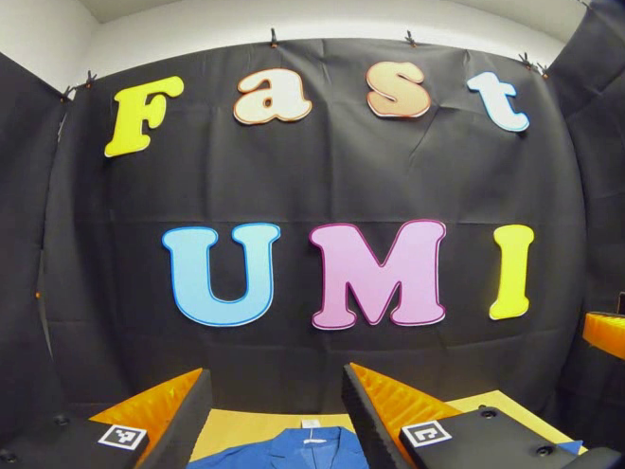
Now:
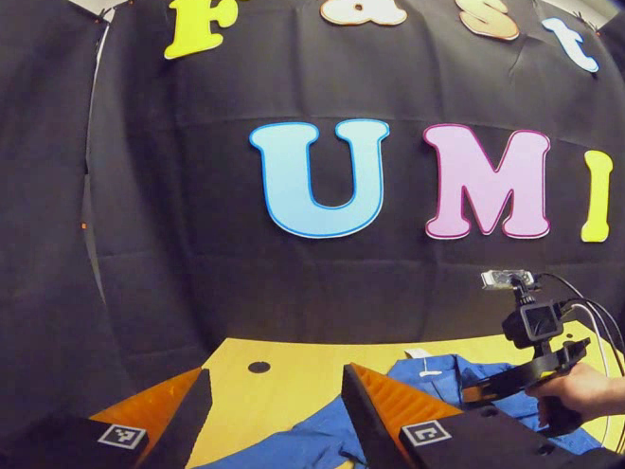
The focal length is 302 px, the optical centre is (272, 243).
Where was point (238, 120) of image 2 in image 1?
[154, 223]
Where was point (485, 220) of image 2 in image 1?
[371, 311]
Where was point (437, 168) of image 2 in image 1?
[322, 267]
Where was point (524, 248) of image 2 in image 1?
[418, 333]
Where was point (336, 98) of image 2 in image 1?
[236, 202]
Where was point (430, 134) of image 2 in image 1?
[316, 235]
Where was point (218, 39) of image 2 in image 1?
[146, 140]
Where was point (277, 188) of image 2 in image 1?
[183, 284]
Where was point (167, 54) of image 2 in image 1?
[106, 152]
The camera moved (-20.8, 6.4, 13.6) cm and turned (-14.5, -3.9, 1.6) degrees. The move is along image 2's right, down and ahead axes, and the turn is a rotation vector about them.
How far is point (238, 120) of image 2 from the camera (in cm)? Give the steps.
Match in image 1: (154, 223)
Lens distortion: too large to triangulate
Estimated depth: about 69.4 cm
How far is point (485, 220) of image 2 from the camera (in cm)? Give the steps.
Match in image 1: (371, 311)
Lens distortion: too large to triangulate
Estimated depth: about 60.9 cm
